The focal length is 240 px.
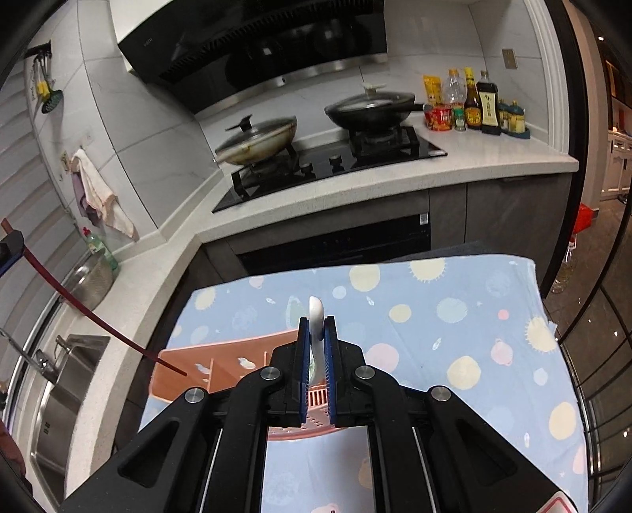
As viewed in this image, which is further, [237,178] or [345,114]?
[237,178]

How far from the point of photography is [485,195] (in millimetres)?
559

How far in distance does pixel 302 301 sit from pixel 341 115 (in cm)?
60.7

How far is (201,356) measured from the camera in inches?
8.87

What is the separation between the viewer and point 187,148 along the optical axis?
86.0cm

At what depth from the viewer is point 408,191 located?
22.79 inches

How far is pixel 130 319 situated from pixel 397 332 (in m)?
0.56

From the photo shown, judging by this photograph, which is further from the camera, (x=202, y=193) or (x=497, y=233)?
(x=202, y=193)

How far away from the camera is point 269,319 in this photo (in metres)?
0.41

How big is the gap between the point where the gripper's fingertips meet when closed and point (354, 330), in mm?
235

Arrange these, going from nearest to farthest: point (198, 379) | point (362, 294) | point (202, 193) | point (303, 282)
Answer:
point (198, 379) → point (362, 294) → point (303, 282) → point (202, 193)

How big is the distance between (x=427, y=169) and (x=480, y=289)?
36.5 centimetres

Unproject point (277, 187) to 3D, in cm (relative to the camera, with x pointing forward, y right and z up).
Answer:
(71.9, -12.4, 24.0)

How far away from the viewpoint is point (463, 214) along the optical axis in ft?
2.00

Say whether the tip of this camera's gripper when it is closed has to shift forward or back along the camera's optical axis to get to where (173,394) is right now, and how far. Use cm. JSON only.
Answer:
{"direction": "forward", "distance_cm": 7.5}

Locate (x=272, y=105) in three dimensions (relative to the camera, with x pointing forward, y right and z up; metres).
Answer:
(0.916, -0.201, 0.719)

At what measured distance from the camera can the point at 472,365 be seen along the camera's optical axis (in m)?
0.25

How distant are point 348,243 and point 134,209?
700mm

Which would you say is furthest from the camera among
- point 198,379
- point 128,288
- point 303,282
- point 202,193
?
point 202,193

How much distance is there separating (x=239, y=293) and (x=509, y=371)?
0.47 metres

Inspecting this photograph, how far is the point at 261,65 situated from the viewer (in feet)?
2.32

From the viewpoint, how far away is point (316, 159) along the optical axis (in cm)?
83.0

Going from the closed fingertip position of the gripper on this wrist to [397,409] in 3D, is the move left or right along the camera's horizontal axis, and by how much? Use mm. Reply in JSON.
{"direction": "right", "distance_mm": 21}

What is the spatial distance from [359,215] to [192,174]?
2.414ft

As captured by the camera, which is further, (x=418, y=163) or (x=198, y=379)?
(x=418, y=163)

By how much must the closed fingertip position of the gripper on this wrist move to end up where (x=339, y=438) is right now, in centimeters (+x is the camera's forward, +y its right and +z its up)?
(10.7, 2.5, -16.8)

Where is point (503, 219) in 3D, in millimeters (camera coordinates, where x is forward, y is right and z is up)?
(603, 589, 144)
